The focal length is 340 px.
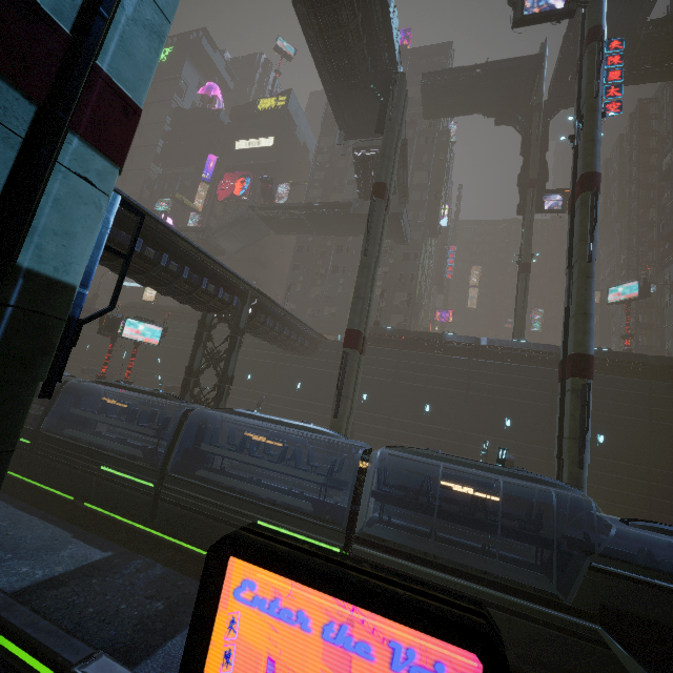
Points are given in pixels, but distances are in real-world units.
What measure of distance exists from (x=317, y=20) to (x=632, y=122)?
60338 mm

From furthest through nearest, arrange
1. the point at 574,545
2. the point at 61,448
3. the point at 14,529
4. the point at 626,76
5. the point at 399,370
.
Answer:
1. the point at 626,76
2. the point at 399,370
3. the point at 61,448
4. the point at 14,529
5. the point at 574,545

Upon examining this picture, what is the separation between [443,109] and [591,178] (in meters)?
29.3

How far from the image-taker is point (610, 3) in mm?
27031

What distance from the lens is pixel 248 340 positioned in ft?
116

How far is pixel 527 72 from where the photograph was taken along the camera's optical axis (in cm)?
3256

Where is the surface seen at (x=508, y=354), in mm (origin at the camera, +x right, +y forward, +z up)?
(14194, 27781, -1519)

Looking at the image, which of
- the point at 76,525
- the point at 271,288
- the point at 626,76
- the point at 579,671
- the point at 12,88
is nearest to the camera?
the point at 12,88

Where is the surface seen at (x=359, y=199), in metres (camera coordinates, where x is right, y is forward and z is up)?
(2.32, 34.59, 14.11)

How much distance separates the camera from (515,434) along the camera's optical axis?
26.0 metres

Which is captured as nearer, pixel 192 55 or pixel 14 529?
pixel 14 529

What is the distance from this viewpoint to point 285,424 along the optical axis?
14.1m

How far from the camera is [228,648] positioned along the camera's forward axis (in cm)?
957

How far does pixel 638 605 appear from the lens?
8.70 metres

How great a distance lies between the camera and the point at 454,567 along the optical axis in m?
10.1

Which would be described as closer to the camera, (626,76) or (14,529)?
(14,529)

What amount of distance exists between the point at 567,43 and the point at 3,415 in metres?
45.8

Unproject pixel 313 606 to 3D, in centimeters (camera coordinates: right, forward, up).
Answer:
(-81, 1209, -969)

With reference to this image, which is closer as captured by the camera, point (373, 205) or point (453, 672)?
point (453, 672)

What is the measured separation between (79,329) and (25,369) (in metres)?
1.02

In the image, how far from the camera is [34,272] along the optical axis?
4410 millimetres

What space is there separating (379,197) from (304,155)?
53.0 metres

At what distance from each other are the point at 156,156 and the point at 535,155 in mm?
74665
